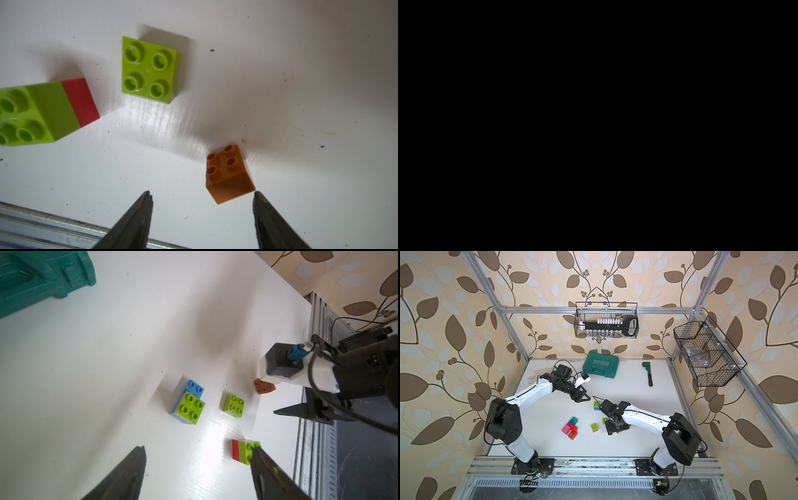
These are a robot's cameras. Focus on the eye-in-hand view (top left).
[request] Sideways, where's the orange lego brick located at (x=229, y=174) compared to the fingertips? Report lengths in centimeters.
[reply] 1.9 centimeters to the right
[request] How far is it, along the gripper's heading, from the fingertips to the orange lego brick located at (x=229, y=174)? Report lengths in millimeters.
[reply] Approx. 10 millimeters
